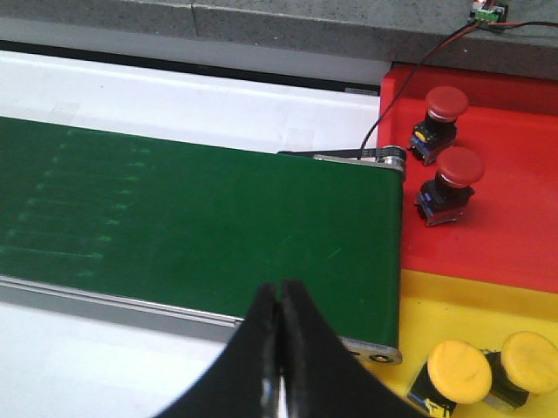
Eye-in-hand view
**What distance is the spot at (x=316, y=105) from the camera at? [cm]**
50.4 cm.

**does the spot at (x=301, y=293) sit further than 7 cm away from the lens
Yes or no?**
Yes.

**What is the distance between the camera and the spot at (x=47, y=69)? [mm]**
545 mm.

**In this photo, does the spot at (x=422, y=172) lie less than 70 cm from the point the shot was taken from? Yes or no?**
Yes.

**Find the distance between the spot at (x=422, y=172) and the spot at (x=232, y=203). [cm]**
21.4 cm.

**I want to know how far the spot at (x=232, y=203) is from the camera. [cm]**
34.9 cm.

